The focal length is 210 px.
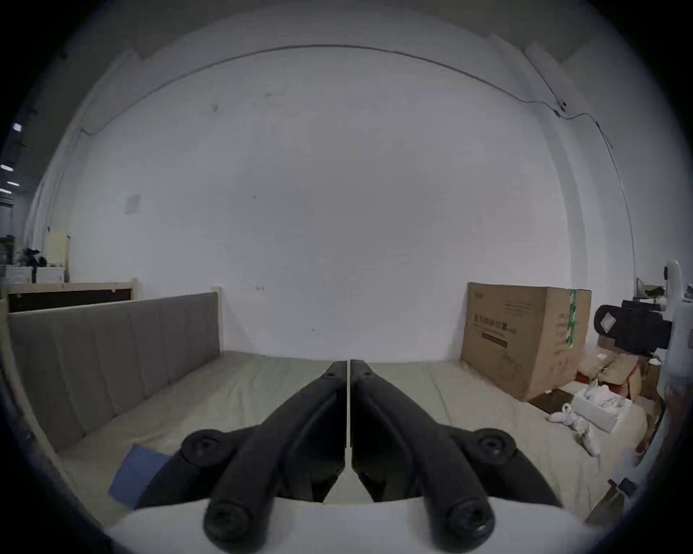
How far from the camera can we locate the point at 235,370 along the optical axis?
846 millimetres

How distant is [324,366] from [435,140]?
5.343 ft

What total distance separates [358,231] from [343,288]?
0.334m

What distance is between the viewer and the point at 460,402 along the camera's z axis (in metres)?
0.652

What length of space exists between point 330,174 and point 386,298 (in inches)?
31.42

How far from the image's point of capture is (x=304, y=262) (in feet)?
3.692

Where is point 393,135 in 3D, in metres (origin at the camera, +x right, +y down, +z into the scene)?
(0.312, -0.952, 1.134)

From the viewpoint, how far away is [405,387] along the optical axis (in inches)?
32.39

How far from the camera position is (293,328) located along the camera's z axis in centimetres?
112.3

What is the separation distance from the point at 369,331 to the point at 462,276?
0.679m

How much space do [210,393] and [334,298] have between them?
780mm

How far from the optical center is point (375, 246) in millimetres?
1139

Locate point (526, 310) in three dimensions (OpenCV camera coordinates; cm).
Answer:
(78.5, 14.0, 66.3)

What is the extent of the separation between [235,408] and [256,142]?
1497 millimetres

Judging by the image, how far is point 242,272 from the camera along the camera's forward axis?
1111mm

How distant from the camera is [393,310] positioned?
3.751 feet

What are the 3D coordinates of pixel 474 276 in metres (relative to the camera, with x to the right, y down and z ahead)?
(0.826, -0.012, 1.163)

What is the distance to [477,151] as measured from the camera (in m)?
1.148
